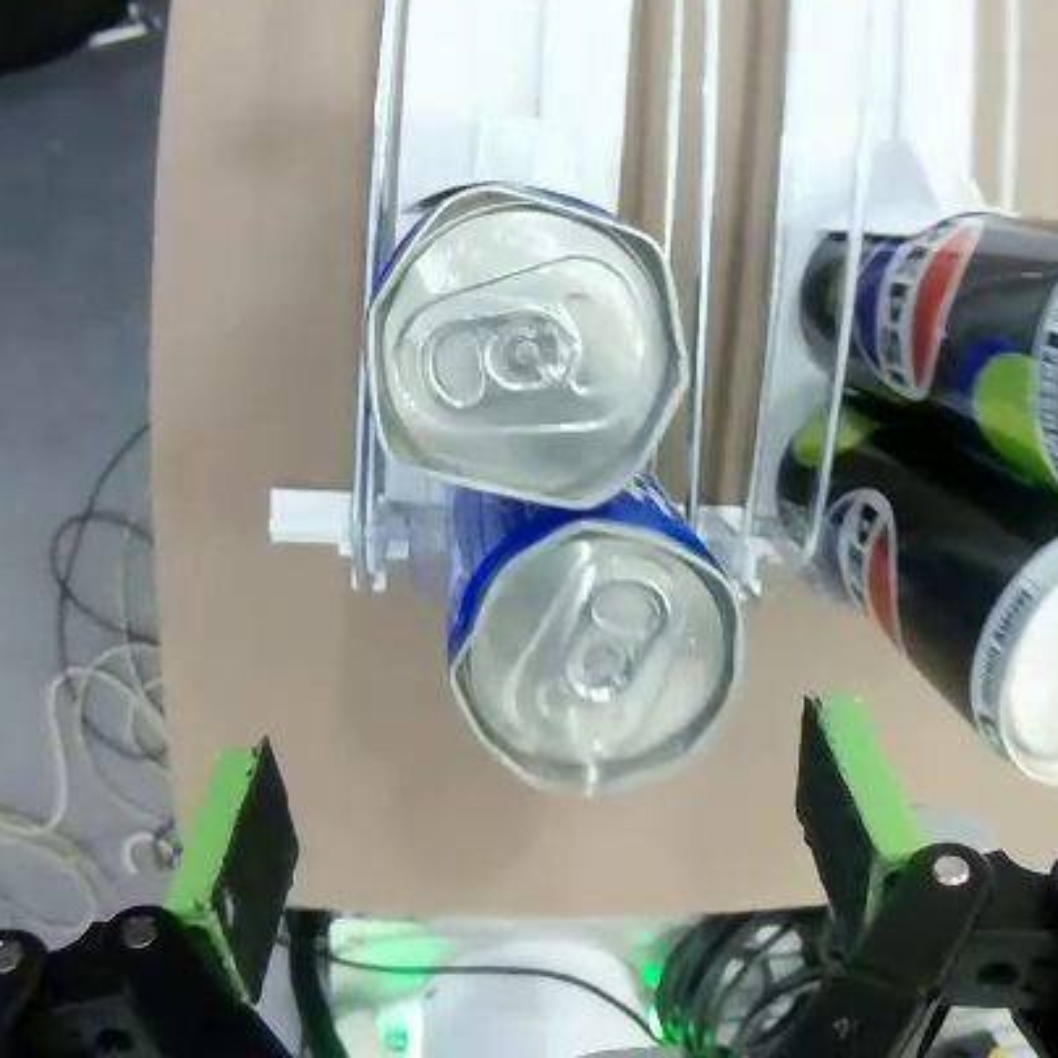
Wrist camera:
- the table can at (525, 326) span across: 5 cm
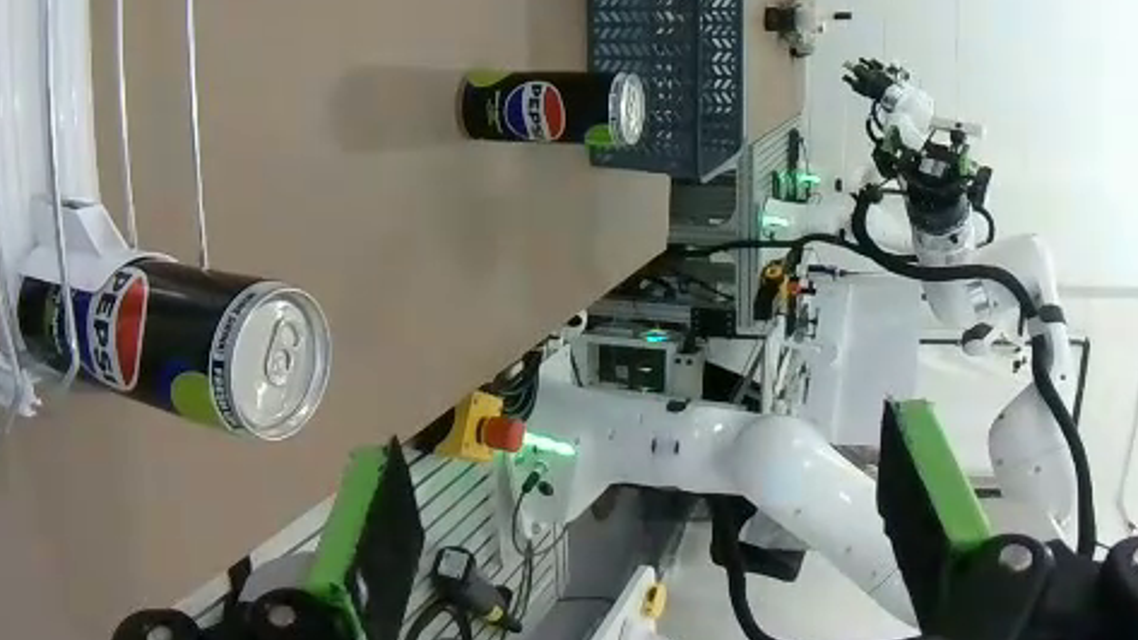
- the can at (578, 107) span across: 5 cm
